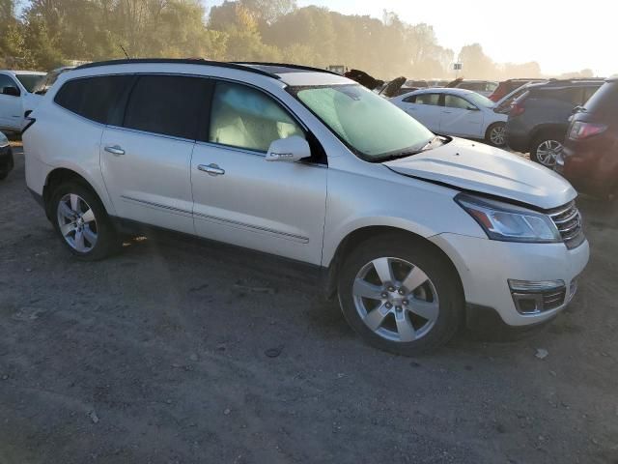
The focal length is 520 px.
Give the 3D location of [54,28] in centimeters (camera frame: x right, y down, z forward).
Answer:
(-1869, -1493, 3797)

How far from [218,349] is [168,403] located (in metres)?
0.60

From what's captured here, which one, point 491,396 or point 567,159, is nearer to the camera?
point 491,396

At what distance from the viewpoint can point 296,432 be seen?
8.52 feet

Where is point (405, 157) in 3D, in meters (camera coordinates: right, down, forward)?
(0.64, -0.50, 3.46)

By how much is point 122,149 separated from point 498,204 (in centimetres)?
286

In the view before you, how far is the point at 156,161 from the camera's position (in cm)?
391

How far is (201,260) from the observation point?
4.73m

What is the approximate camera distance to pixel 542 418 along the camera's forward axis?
107 inches

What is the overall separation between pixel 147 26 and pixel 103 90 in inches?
2393

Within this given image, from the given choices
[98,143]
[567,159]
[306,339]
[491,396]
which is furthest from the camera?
[567,159]

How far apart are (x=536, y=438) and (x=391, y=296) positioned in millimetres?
1087

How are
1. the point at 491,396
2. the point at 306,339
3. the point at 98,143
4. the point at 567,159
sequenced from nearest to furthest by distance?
the point at 491,396 < the point at 306,339 < the point at 98,143 < the point at 567,159

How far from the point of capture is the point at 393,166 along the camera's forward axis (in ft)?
10.5

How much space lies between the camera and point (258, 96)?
3.61 m

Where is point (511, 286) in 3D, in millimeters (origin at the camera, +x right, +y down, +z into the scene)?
(1131, 305, 2891)

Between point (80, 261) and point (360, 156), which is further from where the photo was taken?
point (80, 261)

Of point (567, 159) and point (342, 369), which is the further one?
point (567, 159)

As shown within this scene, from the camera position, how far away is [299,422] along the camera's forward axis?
267 cm

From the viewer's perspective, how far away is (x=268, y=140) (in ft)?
11.6

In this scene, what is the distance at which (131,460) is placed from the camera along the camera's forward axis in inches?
94.3

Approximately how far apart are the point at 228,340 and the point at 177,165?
52.7 inches

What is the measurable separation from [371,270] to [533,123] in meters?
6.93
